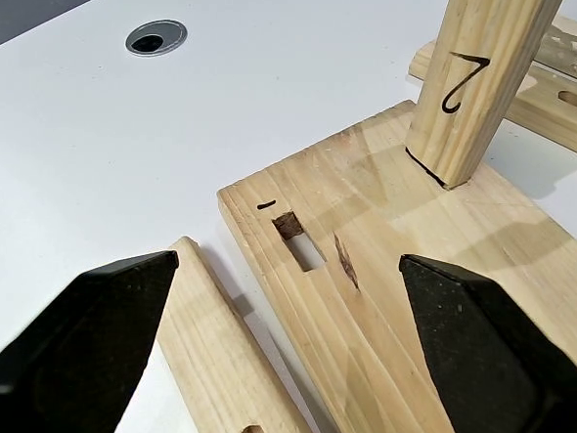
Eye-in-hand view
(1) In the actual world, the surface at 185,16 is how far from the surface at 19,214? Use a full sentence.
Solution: Measured in 3D, the distance from the surface at 185,16 to the surface at 19,214 is 245 mm.
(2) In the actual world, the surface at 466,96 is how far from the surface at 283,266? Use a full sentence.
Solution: Measured in 3D, the distance from the surface at 466,96 to the surface at 283,266 is 112 mm.
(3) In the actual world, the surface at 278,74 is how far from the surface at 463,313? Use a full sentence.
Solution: Measured in 3D, the distance from the surface at 278,74 to the surface at 463,313 is 248 mm.
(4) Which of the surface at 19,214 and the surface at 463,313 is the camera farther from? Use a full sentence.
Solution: Comparing the surface at 19,214 with the surface at 463,313, the object at greater depth is the surface at 19,214.
